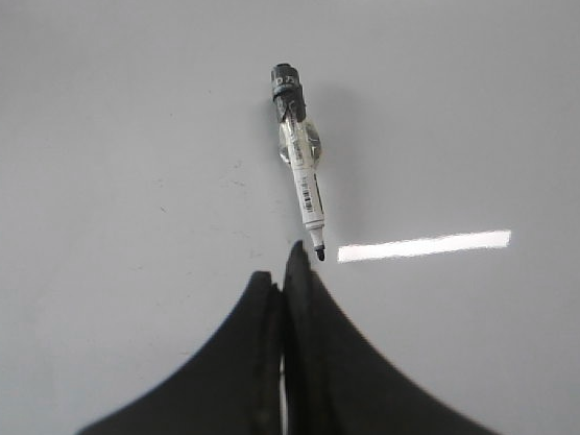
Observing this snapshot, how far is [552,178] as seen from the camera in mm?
362

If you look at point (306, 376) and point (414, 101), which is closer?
point (306, 376)

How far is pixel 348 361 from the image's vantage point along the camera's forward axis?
8.2 cm

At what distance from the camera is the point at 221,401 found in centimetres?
6.8

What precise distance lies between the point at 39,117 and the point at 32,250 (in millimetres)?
97

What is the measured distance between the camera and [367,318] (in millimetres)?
351

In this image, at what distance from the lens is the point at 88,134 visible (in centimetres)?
36.8

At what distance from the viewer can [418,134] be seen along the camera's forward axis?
14.50 inches

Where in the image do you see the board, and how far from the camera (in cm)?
(107, 119), 37.0 cm

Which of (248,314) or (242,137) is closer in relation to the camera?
(248,314)

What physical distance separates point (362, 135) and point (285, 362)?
0.927 feet

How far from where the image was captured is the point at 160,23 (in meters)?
0.381

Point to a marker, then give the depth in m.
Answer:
[306, 176], 0.341 m

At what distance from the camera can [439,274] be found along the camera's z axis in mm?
354

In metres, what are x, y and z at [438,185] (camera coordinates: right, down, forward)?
(0.105, -0.023, 0.363)

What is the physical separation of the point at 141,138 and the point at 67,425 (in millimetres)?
198

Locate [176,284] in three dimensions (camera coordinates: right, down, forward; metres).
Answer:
(-0.078, 0.046, 0.354)

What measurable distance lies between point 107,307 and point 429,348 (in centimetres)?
21.8

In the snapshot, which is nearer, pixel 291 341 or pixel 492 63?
pixel 291 341
